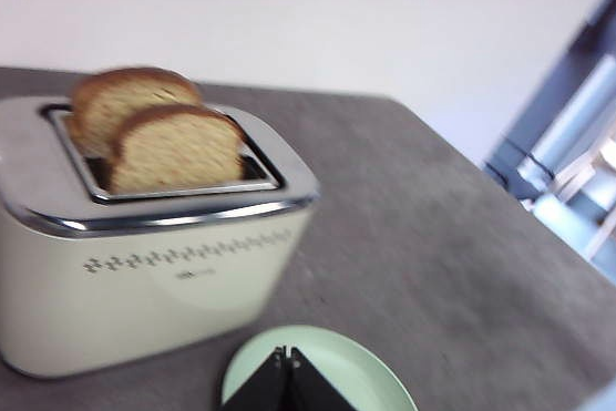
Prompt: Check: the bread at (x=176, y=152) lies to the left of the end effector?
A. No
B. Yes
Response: B

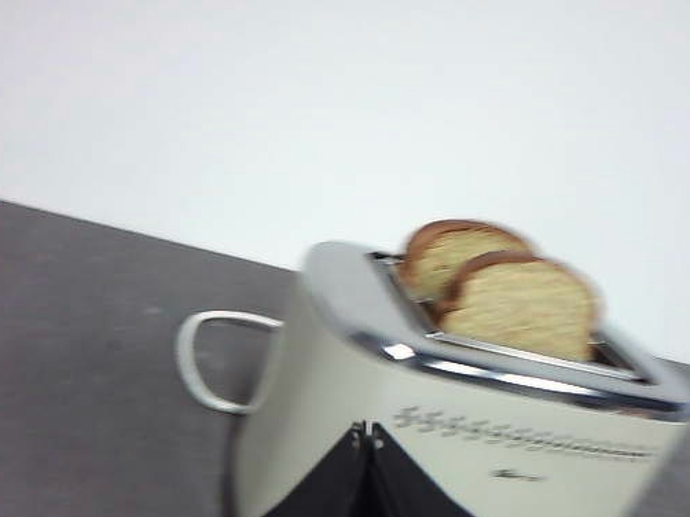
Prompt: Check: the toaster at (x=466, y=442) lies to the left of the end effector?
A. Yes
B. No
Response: B

